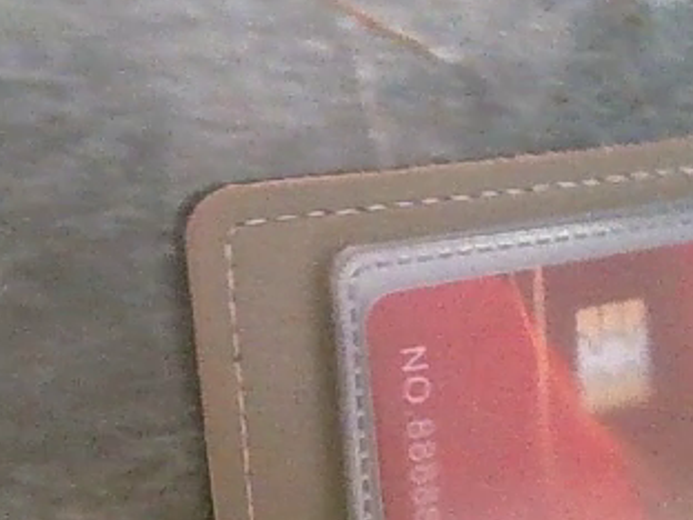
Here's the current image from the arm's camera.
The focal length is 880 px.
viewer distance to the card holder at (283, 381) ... 8.7 cm
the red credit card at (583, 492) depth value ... 9.7 cm
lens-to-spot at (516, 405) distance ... 9.3 cm
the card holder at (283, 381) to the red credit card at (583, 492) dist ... 3.6 cm
